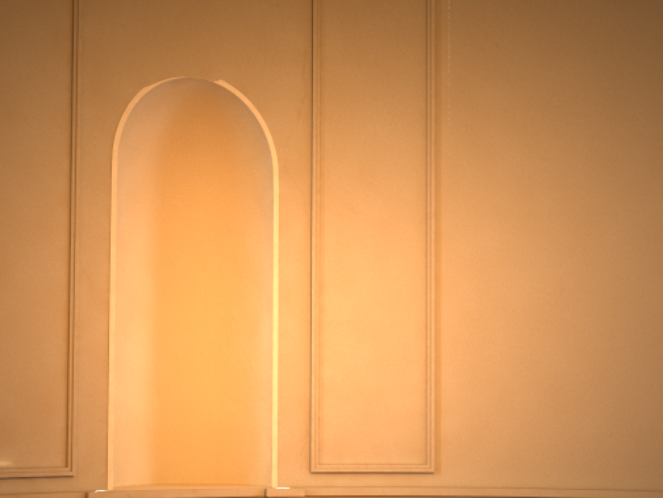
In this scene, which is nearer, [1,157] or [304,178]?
[1,157]

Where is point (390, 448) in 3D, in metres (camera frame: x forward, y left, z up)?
(6.54, -0.33, -1.13)

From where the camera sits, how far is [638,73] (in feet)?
21.9

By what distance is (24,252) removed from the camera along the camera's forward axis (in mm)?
5888

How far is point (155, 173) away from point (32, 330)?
1375 millimetres

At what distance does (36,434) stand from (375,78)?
9.11 ft

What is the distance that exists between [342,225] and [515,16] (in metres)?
1.56

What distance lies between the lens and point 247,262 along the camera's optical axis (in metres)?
6.77

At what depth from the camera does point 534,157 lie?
675cm

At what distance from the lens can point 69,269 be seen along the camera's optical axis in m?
6.03

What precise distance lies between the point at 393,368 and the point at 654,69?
219 centimetres

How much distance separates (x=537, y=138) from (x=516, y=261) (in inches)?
27.8

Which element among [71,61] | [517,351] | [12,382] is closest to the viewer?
[12,382]

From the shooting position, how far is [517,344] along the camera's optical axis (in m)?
6.61

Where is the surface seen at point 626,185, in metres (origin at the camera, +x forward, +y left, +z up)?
(6.61, -1.64, 0.35)

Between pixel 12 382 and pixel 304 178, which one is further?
pixel 304 178

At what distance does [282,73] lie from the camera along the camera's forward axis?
6.73 m

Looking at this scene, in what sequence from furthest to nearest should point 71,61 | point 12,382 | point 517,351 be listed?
point 517,351 > point 71,61 > point 12,382

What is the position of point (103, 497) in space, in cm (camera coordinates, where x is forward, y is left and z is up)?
(589, 118, -128)

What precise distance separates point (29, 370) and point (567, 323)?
2954 mm

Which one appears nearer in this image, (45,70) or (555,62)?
(45,70)

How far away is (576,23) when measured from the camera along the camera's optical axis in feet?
22.3

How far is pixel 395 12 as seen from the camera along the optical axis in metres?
6.90
